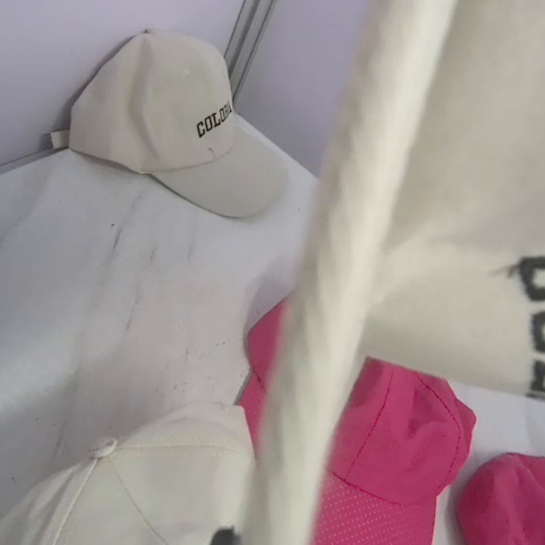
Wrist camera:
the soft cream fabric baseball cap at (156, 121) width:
153 mm
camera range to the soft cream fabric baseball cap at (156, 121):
568 mm
